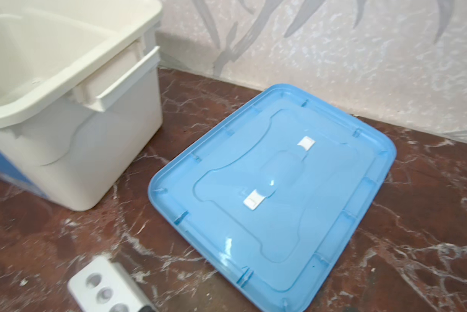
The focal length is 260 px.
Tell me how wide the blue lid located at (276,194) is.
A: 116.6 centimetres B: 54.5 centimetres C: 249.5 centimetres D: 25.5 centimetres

D: 25.5 centimetres

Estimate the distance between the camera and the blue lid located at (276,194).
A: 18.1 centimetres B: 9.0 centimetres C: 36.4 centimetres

C: 36.4 centimetres

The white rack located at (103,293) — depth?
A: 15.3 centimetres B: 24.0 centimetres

B: 24.0 centimetres

